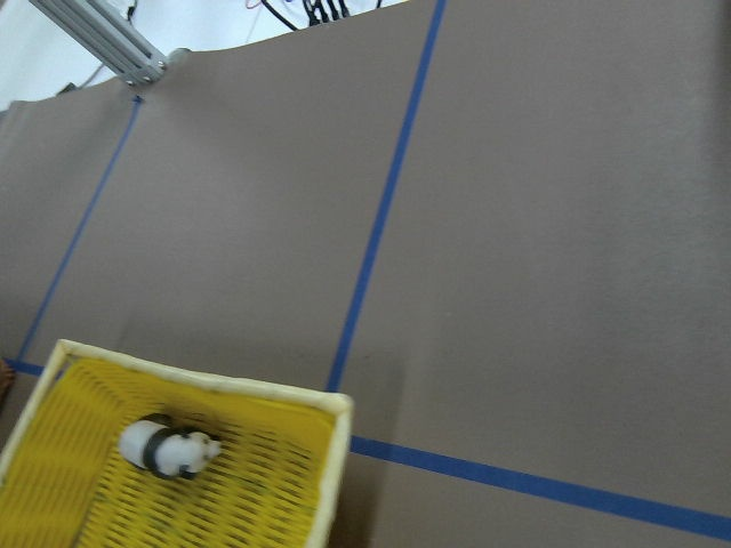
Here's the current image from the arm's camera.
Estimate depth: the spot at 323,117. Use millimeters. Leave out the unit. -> 460
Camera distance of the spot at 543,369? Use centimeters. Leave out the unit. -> 30.0
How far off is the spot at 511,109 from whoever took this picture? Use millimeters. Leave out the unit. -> 382
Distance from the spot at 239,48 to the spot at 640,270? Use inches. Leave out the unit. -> 18.0
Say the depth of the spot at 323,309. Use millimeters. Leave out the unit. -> 378
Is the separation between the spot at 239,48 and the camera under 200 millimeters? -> No.
